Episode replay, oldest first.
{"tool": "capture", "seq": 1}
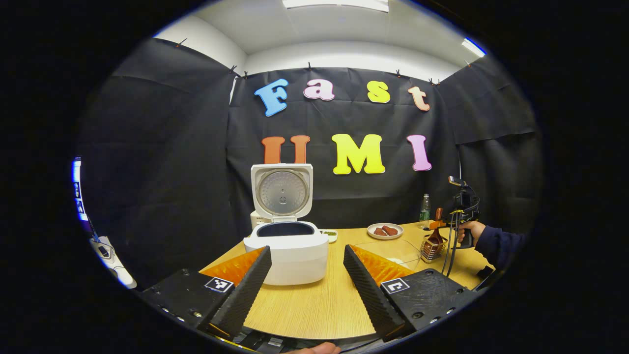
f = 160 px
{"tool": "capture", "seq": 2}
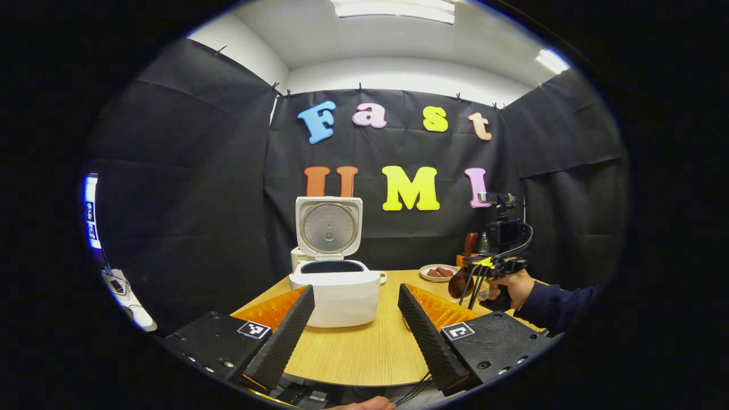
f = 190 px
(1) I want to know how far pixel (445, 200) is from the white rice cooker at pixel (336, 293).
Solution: Straight line: 93.5 cm.
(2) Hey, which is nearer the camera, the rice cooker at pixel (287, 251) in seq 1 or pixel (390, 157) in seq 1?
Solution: Pretty sure it's the rice cooker at pixel (287, 251) in seq 1.
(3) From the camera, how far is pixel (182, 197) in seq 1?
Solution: 61.5 cm, roughly.
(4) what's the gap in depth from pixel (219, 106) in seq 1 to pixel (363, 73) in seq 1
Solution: It's 13.5 cm farther away.
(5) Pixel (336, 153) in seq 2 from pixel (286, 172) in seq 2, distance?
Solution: It's about 34.4 cm.
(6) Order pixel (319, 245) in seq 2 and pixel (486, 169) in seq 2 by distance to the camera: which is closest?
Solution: Pixel (319, 245) in seq 2 is in front.
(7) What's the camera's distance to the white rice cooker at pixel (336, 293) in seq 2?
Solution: I'd estimate 35.3 cm.
